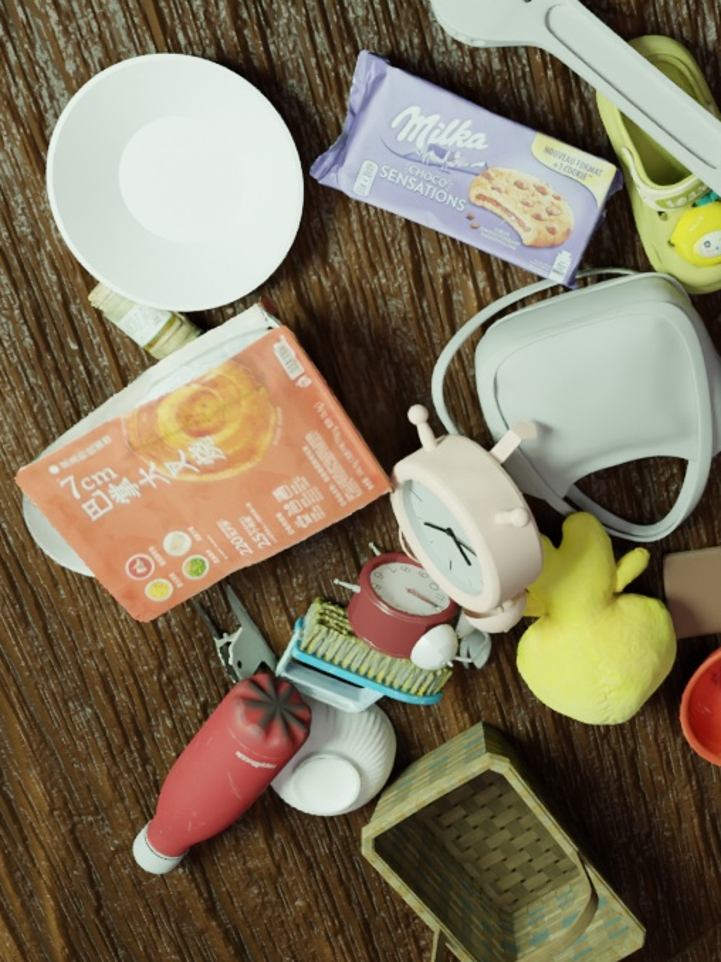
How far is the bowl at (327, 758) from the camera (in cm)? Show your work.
Opposite edges: (275, 777), (389, 776)
Physical size parallel to the image plane ~ 9.8 cm
Apparent size = sqrt((389 - 275)**2 + (777 - 776)**2) = 114 px
Focal length ~ 1300 px
Distance = focal length * physical size / apparent size = 1300 * 9.8 / 114 = 111.8 cm
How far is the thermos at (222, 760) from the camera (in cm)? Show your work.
Opposite edges: (292, 686), (140, 867)
Physical size parallel to the image plane ~ 20.0 cm
Apparent size = sqrt((292 - 140)**2 + (867 - 686)**2) = 236 px
Distance = focal length * physical size / apparent size = 1300 * 20.0 / 236 = 110.2 cm
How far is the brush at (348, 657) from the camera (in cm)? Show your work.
Opposite edges: (294, 623), (438, 702)
Physical size parallel to the image plane ~ 13.7 cm
Apparent size = sqrt((438 - 294)**2 + (702 - 623)**2) = 164 px
Distance = focal length * physical size / apparent size = 1300 * 13.7 / 164 = 108.6 cm
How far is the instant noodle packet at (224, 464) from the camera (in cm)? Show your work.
Opposite edges: (35, 536), (317, 368)
Physical size parallel to the image plane ~ 24.0 cm
Apparent size = sqrt((317 - 35)**2 + (536 - 368)**2) = 328 px
Distance = focal length * physical size / apparent size = 1300 * 24.0 / 328 = 95.1 cm
